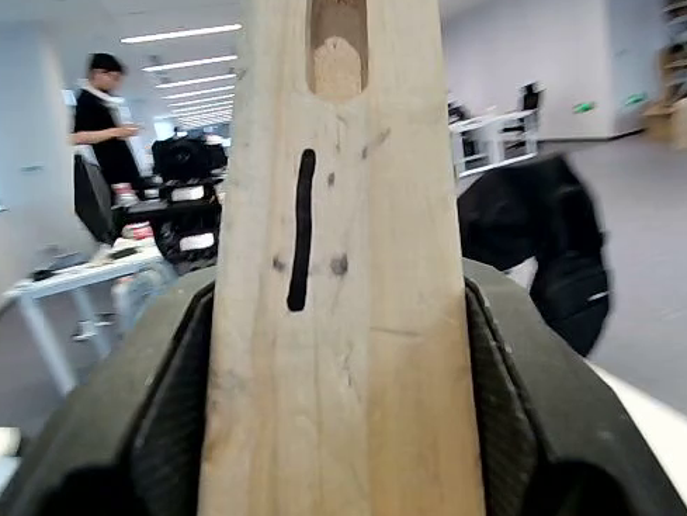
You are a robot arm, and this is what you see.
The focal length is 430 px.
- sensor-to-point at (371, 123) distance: 7.9 cm
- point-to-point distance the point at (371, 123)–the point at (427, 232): 2.3 cm
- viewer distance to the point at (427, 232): 7.5 cm
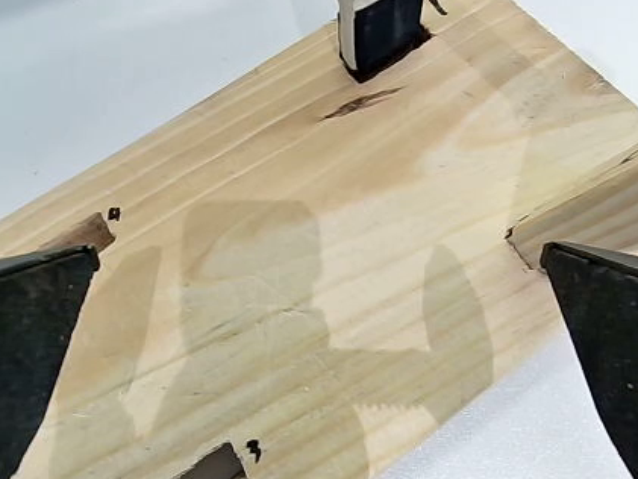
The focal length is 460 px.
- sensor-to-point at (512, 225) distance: 14.6 cm
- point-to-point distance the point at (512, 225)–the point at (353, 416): 7.6 cm
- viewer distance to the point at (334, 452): 12.7 cm
